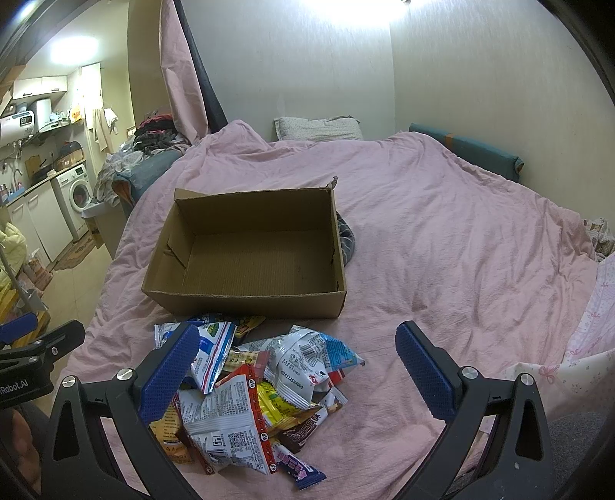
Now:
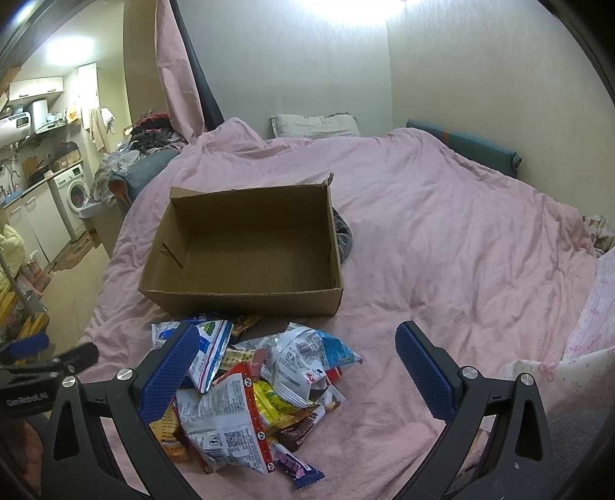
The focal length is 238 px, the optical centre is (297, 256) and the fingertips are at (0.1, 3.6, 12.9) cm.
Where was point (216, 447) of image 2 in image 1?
[219, 447]
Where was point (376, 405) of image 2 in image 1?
[378, 407]
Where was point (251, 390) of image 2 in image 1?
[255, 392]
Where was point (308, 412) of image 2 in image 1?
[311, 414]
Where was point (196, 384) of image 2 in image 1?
[200, 385]
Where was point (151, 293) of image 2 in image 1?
[154, 294]
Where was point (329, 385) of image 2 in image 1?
[332, 387]
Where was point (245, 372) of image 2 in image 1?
[249, 373]
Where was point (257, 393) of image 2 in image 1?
[260, 394]
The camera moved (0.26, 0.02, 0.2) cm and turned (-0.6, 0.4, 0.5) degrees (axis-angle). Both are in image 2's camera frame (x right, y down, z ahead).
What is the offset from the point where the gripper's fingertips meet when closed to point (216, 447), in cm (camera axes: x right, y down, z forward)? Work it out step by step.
Match in image 1: (219, 447)
Lens distortion: too large to triangulate
Depth ~ 13.3 cm
Right of the camera ~ -6.4 cm
Down from the camera ~ 15.0 cm
From the fingertips = (right, down, depth) - fingertips = (-6.4, 15.0, 13.3) - (0.1, 3.6, 12.9) = (-6.5, 11.4, 0.4) cm
Would the fingertips close on that exact spot? no
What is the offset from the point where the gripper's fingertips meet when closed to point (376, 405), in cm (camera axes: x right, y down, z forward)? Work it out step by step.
Match in image 1: (378, 407)
Lens distortion: too large to triangulate
Depth ~ 20.8 cm
Right of the camera ~ 8.5 cm
Down from the camera ~ 16.0 cm
From the fingertips = (right, down, depth) - fingertips = (8.5, 16.0, 20.8) - (0.1, 3.6, 12.9) = (8.4, 12.4, 7.9) cm
Would the fingertips close on that exact spot? no
